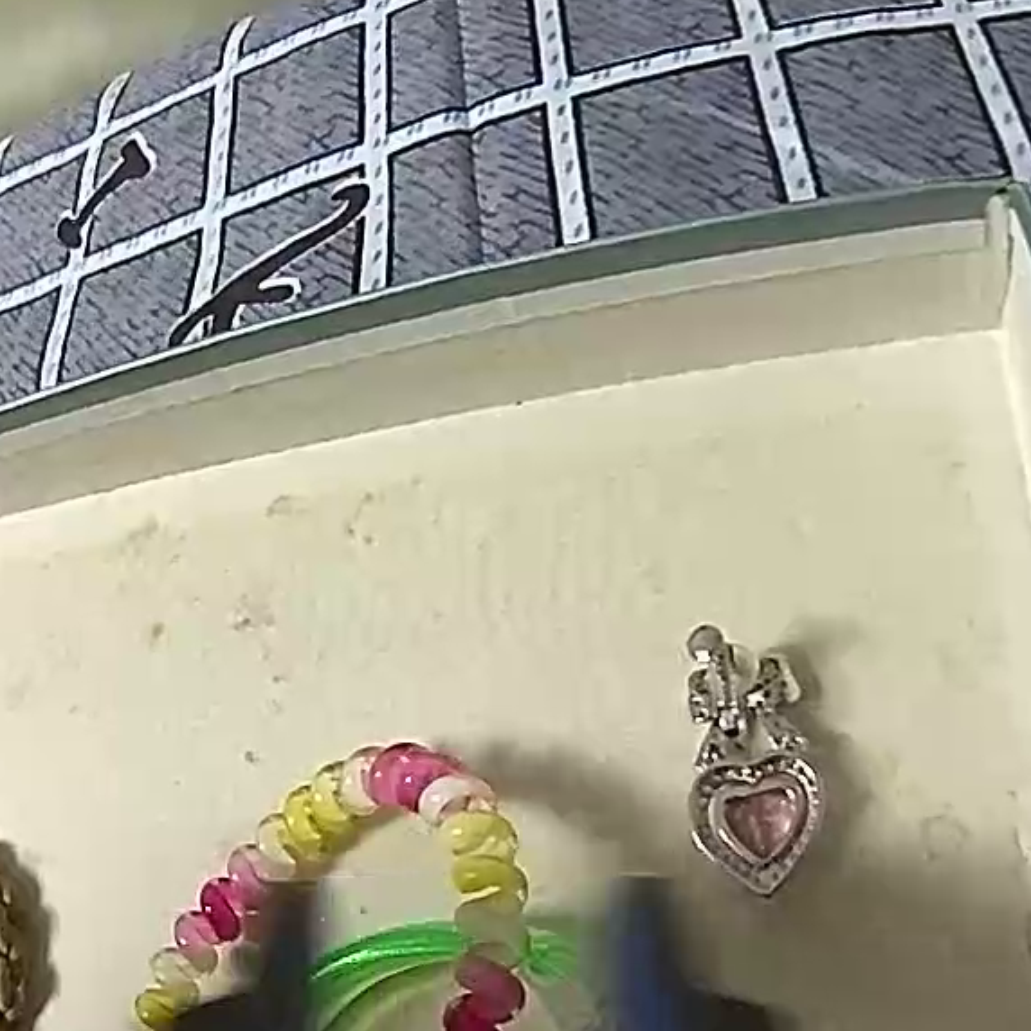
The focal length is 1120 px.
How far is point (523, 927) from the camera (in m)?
0.141
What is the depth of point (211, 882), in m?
0.164
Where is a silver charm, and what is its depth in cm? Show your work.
Position in the image: (756, 793)
Edge pixels: (754, 660), (757, 894)
Span in the image = √((757 - 754)² + (894 - 660)²) = 234 px
Real span ≈ 3.1 cm
Depth = focal length · real span / span in the image = 1120 · 3.1 / 234 = 14.8 cm
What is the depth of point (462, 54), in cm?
20.5
